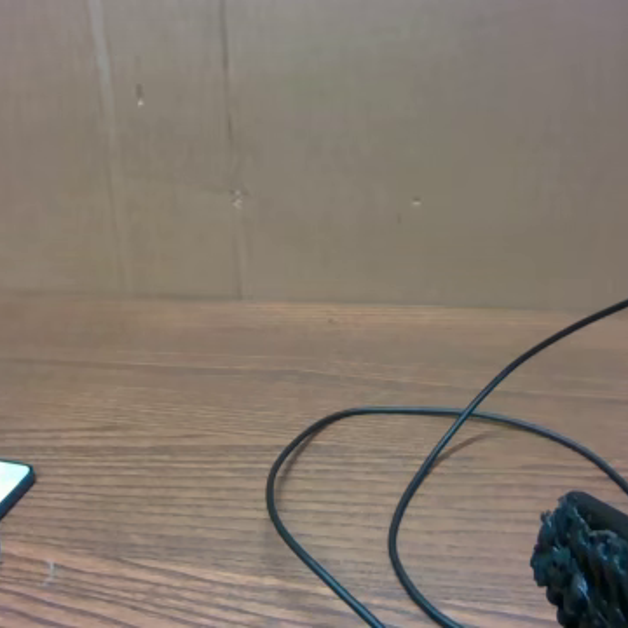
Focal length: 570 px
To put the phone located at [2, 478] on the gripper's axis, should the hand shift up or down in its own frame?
down
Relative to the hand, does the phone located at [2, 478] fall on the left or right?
left
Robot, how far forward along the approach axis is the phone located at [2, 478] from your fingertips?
22cm
